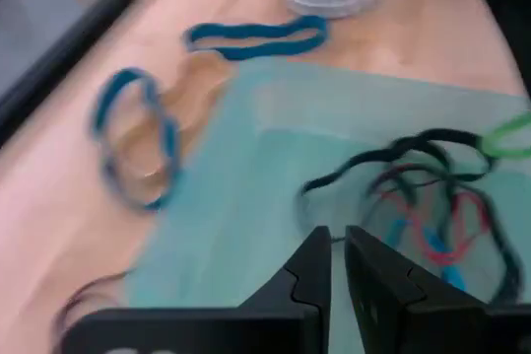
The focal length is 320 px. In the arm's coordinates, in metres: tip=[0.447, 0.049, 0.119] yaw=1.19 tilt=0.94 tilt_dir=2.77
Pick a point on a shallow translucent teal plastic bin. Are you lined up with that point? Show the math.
Shallow translucent teal plastic bin: pixel (305, 113)
Spot straight below the gripper: (322, 310)
Gap right in the picture: about -0.010 m
Gap up in the picture: about 0.150 m
Picture right, in the arm's axes = (cos(yaw), sin(yaw)) = (cos(1.19), sin(1.19)) = (0.372, 0.928)
Picture up, in the arm's axes = (-sin(yaw), cos(yaw)) = (-0.928, 0.372)
Move = gap right * picture right + gap up * picture up = -0.010 * (0.372, 0.928) + 0.150 * (-0.928, 0.372) = (-0.143, 0.047) m
New position = tip + move = (0.447, 0.049) + (-0.143, 0.047) = (0.304, 0.096) m
Distance to move = sqrt((-0.143)^2 + 0.047^2) = 0.151 m
Lined up (within 0.02 m)? 0.151 >= 0.02, so no
